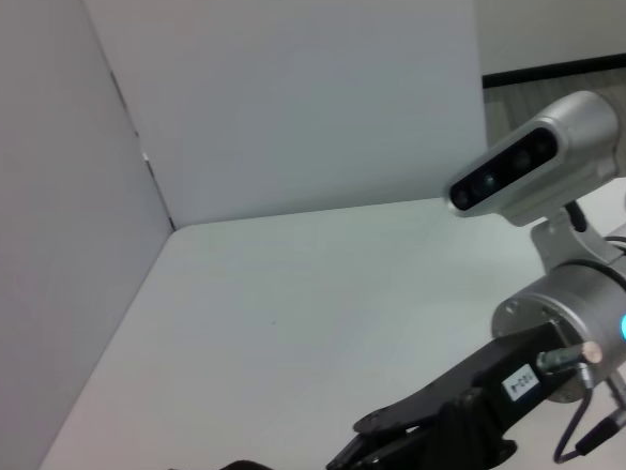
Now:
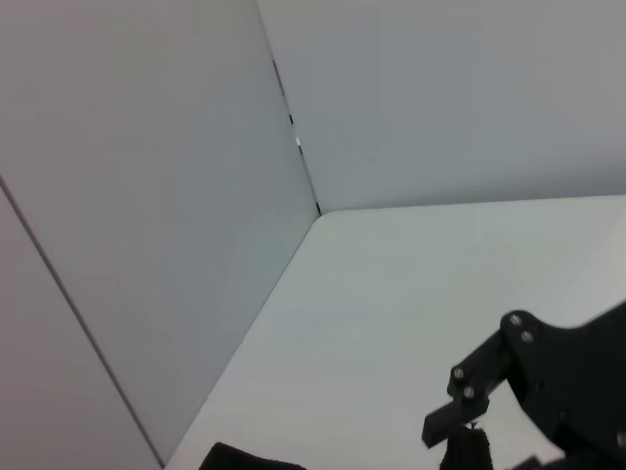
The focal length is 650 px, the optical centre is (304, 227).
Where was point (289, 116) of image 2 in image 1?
[134, 132]
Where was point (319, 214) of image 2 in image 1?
[173, 229]
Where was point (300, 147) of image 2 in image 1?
[148, 163]
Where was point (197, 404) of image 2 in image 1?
[45, 444]
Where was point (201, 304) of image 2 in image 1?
[44, 336]
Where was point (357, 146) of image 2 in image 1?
[208, 158]
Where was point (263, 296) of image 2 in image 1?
[116, 320]
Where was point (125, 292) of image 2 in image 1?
out of view
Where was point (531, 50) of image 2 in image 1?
[367, 62]
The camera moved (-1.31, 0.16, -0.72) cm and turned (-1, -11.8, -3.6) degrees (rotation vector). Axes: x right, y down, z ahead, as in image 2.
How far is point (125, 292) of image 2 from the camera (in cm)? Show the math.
In image 1: out of view, so can't triangulate
Depth ≈ 52.0 cm
